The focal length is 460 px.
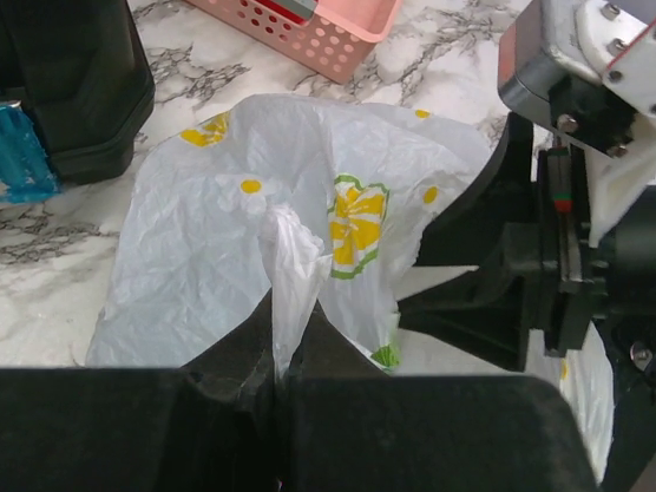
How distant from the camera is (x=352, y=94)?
471 millimetres

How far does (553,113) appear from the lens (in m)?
0.14

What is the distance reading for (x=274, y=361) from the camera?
88 mm

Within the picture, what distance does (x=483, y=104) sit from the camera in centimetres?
52.6

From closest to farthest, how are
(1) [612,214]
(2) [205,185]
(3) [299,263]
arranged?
(3) [299,263]
(1) [612,214]
(2) [205,185]

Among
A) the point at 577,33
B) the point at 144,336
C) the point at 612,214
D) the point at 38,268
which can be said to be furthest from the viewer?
the point at 38,268

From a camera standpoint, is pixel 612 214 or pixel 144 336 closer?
pixel 612 214

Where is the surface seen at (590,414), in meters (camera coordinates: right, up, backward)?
(0.148, -0.095, -0.266)

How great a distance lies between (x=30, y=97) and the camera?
0.22 m

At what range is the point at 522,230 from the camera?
0.18 metres

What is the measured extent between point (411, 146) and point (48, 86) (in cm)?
19.6

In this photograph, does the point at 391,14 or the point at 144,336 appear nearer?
the point at 144,336

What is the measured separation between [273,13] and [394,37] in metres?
0.16

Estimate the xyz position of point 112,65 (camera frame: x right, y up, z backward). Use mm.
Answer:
(-114, 96, -237)

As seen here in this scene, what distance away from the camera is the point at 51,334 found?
0.32 metres

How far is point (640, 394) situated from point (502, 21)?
455mm

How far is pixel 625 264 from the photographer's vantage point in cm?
18.1

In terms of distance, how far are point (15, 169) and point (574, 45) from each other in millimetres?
271

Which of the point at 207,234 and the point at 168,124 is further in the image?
the point at 168,124

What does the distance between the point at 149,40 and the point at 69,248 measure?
8.08 inches

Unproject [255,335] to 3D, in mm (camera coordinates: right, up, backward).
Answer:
(-16, -20, -101)

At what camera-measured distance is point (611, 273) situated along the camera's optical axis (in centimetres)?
18.3

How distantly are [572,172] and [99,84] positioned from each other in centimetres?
22.9
